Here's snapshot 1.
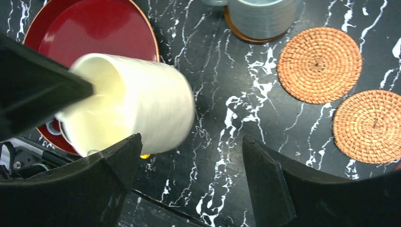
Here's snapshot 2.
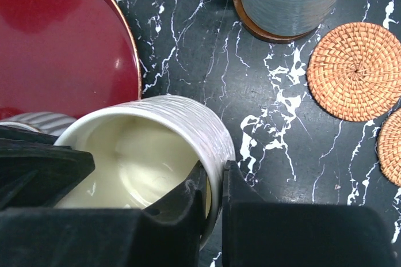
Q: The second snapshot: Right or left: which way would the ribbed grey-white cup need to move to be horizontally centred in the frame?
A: right
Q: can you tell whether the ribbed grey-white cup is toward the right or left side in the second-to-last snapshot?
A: right
